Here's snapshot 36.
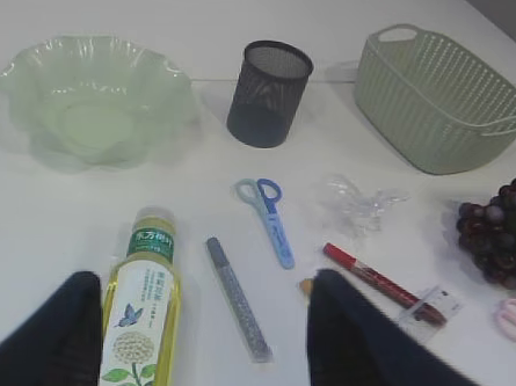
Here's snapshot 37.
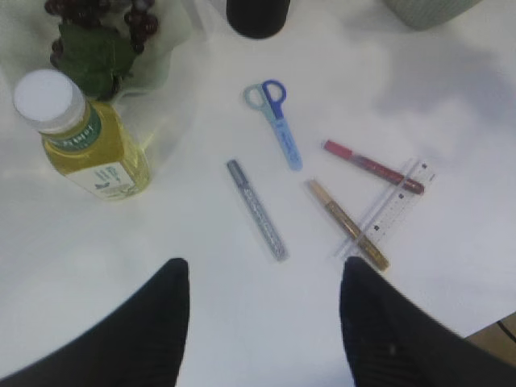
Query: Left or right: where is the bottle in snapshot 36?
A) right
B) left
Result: B
